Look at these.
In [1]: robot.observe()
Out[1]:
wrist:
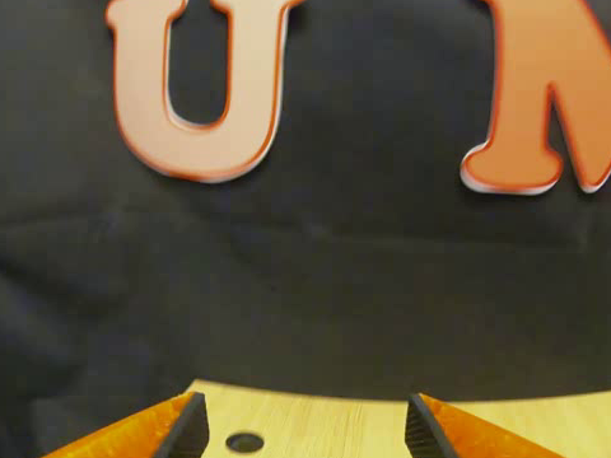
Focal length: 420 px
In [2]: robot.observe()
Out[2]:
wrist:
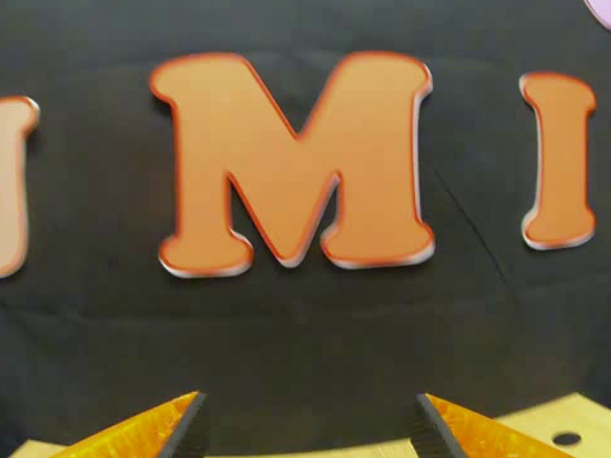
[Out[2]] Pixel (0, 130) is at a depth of 488 mm.
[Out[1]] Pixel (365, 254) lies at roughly 486 mm from the camera.
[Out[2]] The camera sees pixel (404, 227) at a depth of 558 mm.
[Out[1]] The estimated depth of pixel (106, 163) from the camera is 516 mm.
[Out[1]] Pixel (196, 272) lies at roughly 557 mm from the camera.
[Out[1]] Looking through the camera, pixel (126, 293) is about 584 mm away.
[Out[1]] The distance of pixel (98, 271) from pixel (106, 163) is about 191 mm.
